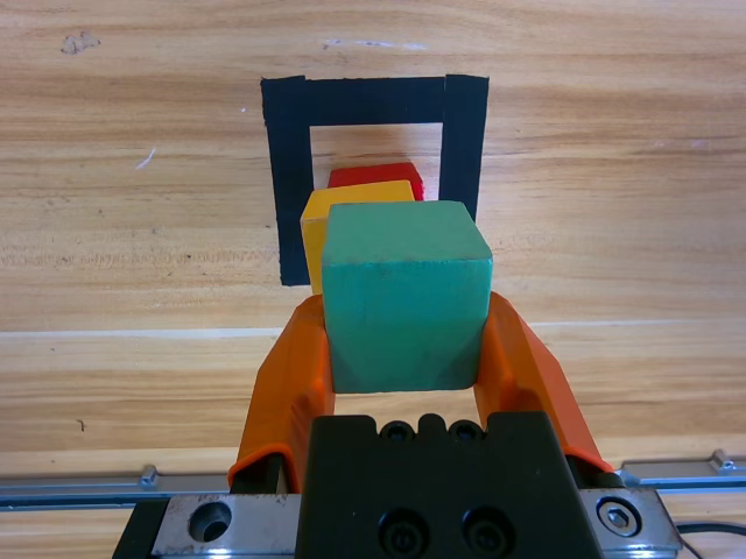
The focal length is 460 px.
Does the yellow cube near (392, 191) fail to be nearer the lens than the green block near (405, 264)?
yes
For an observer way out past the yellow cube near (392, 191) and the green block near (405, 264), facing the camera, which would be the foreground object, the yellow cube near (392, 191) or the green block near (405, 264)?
the yellow cube
